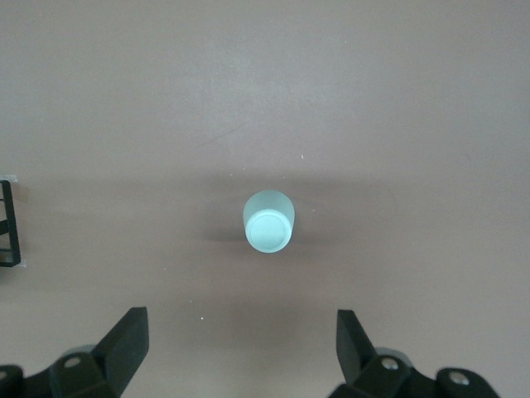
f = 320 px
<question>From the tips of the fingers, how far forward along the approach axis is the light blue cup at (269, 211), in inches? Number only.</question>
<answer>9.0</answer>
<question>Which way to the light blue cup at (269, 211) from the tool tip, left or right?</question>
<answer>right</answer>
